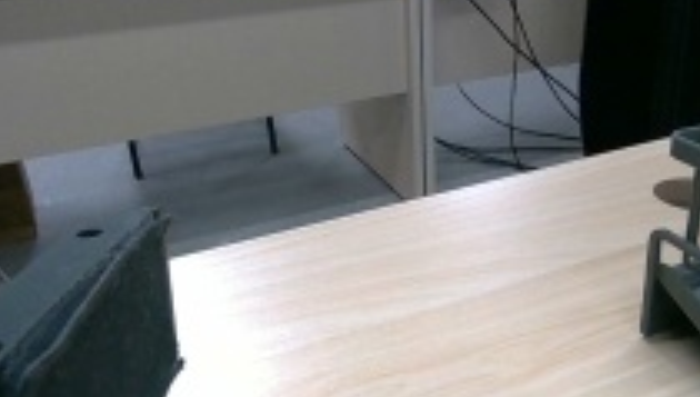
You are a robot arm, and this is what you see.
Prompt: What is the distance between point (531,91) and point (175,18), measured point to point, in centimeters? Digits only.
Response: 145.1

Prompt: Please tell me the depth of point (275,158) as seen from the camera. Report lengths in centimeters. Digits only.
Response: 232.0

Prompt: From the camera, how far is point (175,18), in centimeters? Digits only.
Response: 148.4

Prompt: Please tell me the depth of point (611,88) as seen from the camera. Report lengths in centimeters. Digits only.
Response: 157.3

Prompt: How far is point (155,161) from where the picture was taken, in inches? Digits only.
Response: 92.8

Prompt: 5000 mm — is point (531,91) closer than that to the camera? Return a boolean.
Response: true

